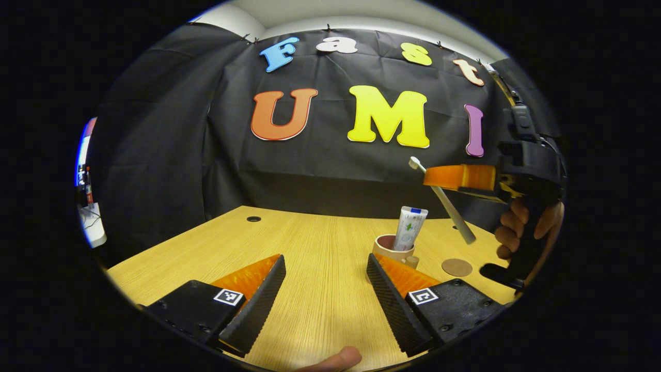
Query: How far into the scene is the point at (362, 270), counting from the camera in cm?
Result: Maybe 28.9 cm.
Query: Give the depth of the point at (379, 267) relative to the camera. Answer in cm.
Result: Looks like 11.4 cm.
Query: What's the distance to the point at (360, 143) from the camera position in cm?
Result: The depth is 59.9 cm.
Query: Range to the point at (269, 116) in cm?
Result: Maybe 61.0 cm.
Query: Relative to the camera, is the point at (366, 295) farther off than the point at (368, 225)?
Result: Nope.
